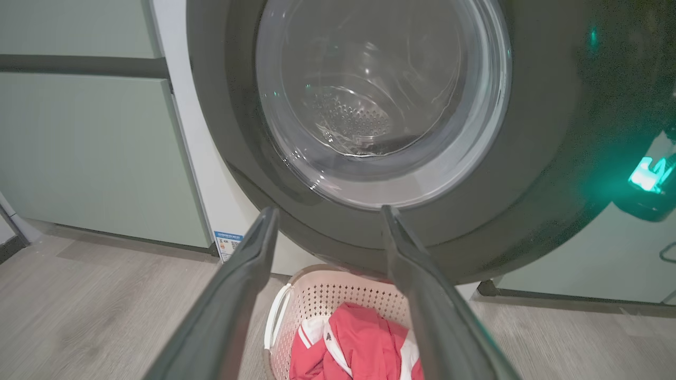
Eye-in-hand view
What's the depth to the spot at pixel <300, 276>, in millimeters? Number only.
500
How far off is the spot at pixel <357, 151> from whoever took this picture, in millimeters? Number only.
460
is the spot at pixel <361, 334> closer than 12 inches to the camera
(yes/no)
no
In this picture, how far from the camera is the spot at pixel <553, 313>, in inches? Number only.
24.5
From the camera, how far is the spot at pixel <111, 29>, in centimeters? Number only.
36.6
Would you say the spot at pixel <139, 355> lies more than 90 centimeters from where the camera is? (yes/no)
no
